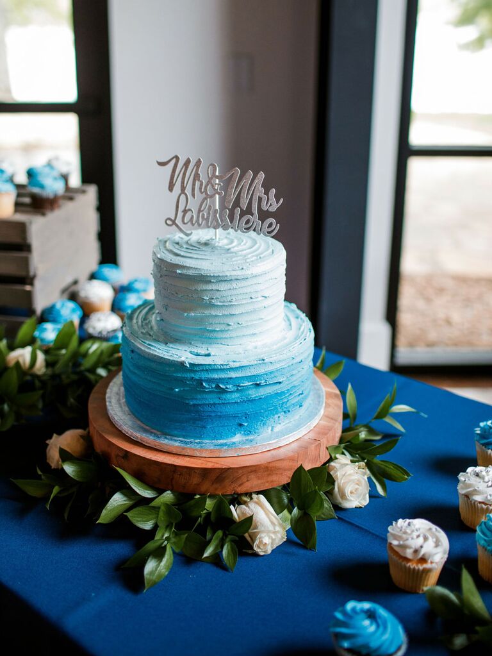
<question>Tell me the width of the two-tier wedding cake @ column 220, row 347 in the real world. In feet, please.</question>
<answer>~0.8 ft</answer>
<question>Could you tell me whether the cupcake @ column 416, row 553 would fit into a gap 0.14 ft wide? (yes/no)</question>
<answer>no</answer>
<question>The wooden slab round stand @ column 214, row 467 — depth (feet)?</question>
<answer>~4.4 ft</answer>
<question>What depth does the camera see the cursive script cake topper @ column 214, row 192 at (feet)?</question>
<answer>~4.7 ft</answer>
<question>How long is it, the wooden slab round stand @ column 214, row 467 (feet)?</question>
<answer>~1.0 ft</answer>
